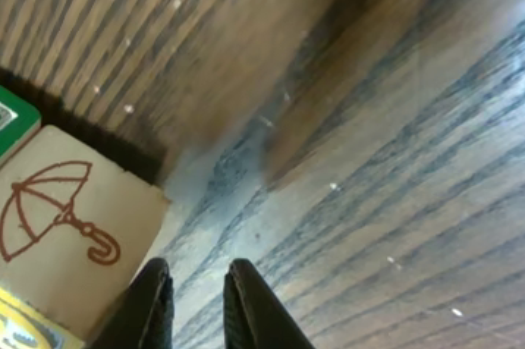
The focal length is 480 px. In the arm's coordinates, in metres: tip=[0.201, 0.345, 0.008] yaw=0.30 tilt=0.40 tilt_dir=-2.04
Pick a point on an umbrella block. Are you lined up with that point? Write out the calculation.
Umbrella block: at (56, 220)
Spot straight below the gripper: (216, 217)
Error right in the picture ≈ -0.025 m
Error up in the picture ≈ 0.017 m
Picture right, in the arm's axes = (cos(yaw), sin(yaw)) = (cos(0.30), sin(0.30)) = (0.955, 0.296)
Picture up, in the arm's axes = (-sin(yaw), cos(yaw)) = (-0.296, 0.955)
Move = error right * picture right + error up * picture up = -0.025 * (0.955, 0.296) + 0.017 * (-0.296, 0.955) = (-0.029, 0.009) m
New position = tip + move = (0.201, 0.345) + (-0.029, 0.009) = (0.172, 0.354) m
Distance to move = sqrt((-0.029)^2 + 0.009^2) = 0.030 m
Lined up (within 0.02 m)? 0.030 >= 0.02, so no
